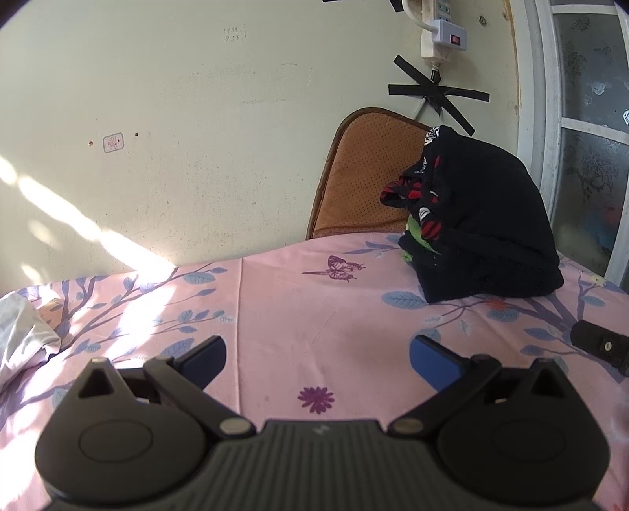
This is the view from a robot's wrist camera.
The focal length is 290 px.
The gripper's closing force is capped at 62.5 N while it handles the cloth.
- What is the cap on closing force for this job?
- The closing force is capped at 62.5 N.
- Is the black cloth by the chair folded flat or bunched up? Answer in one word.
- Bunched
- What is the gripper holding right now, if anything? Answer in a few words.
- Nothing, it's empty
- Could you estimate how far the pink floral bedsheet at 299,298 is from the camera (cm)? A rough figure will do. Return JSON.
- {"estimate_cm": 32}
- Distance of the spot at 537,144 from the lens (cm)? A rough figure will do. Return JSON.
- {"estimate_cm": 46}
- what depth is the spot at 310,272 at
Give it in cm. A rough figure will do. Return JSON.
- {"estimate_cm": 37}
- How far back from the lens is the spot at 366,173 (cm)? A rough figure will do. Return JSON.
- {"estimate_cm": 42}
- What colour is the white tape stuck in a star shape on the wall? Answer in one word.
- Black
